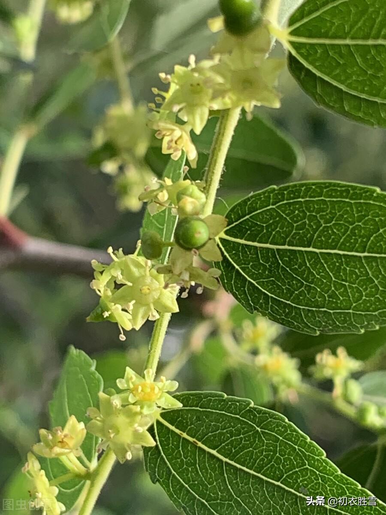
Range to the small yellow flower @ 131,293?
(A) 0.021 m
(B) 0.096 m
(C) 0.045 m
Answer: B
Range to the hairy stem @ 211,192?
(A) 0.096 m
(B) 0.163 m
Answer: A
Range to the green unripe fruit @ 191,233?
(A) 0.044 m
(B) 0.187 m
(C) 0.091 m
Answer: C
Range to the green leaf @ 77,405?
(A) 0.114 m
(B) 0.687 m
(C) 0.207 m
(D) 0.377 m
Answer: A
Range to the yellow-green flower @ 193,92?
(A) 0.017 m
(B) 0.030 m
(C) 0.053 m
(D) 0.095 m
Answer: D
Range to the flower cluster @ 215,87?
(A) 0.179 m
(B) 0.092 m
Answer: B
